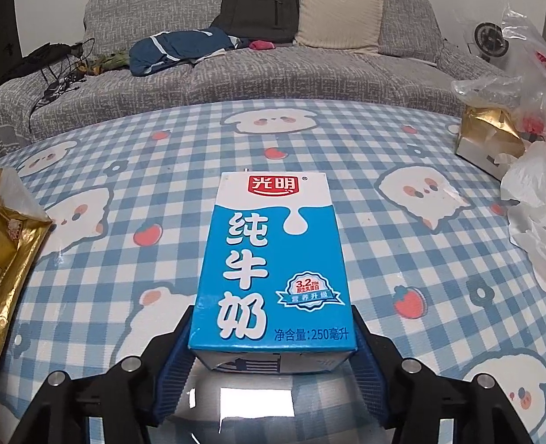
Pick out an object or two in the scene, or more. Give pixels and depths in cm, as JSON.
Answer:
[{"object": "grey sofa", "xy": [223, 75], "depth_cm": 69.7}, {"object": "backpack", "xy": [259, 8], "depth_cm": 94.1}, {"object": "gold tissue box", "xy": [489, 141], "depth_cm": 25.8}]

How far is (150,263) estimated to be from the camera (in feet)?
0.56

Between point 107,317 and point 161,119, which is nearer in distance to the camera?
point 107,317

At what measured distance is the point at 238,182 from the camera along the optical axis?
0.514ft

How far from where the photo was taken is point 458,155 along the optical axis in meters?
0.30

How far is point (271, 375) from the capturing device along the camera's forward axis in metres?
0.12

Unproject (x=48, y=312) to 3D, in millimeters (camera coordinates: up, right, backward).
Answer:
(-60, -160, -136)

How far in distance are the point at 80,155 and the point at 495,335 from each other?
1.512 feet

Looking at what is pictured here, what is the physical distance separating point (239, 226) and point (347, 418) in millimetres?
112

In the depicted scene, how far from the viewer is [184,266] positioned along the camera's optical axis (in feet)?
0.56

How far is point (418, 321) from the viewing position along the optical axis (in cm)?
14.5

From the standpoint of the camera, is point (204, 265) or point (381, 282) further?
point (381, 282)

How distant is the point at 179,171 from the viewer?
0.805 feet

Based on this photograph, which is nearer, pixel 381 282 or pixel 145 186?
pixel 381 282

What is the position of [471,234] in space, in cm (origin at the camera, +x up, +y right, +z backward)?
(-0.7, 18.0, -20.0)

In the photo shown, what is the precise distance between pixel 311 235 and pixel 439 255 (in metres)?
0.12

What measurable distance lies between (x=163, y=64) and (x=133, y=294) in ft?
2.94

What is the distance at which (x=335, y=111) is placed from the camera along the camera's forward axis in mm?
356
